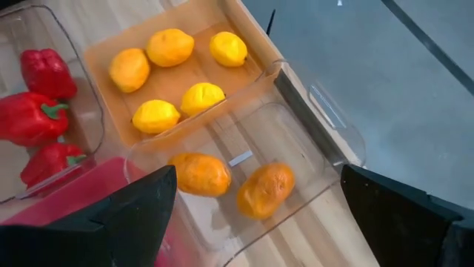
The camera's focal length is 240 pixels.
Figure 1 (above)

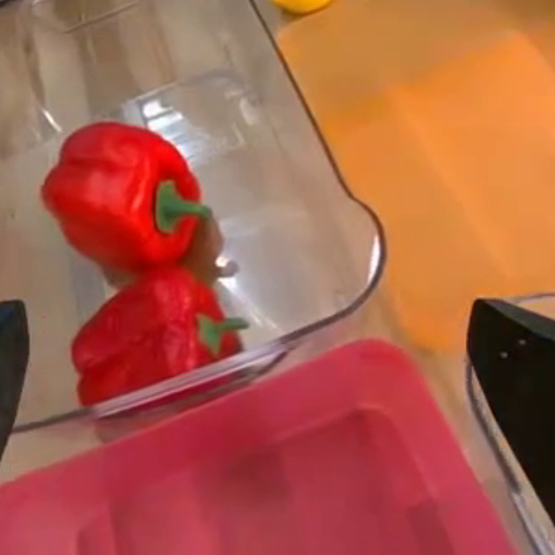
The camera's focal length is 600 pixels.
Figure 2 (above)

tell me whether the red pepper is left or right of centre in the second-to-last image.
left
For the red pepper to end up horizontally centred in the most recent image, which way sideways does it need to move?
right
